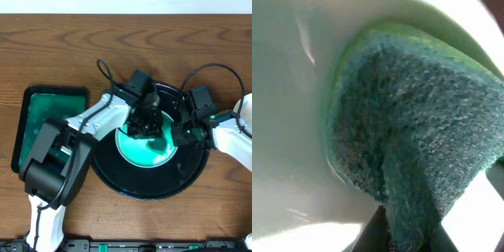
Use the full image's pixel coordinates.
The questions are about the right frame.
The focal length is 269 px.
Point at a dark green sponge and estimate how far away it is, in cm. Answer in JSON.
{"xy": [419, 133], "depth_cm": 7.7}
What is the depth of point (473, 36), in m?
0.096
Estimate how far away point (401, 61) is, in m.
0.073
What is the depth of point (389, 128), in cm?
7.7
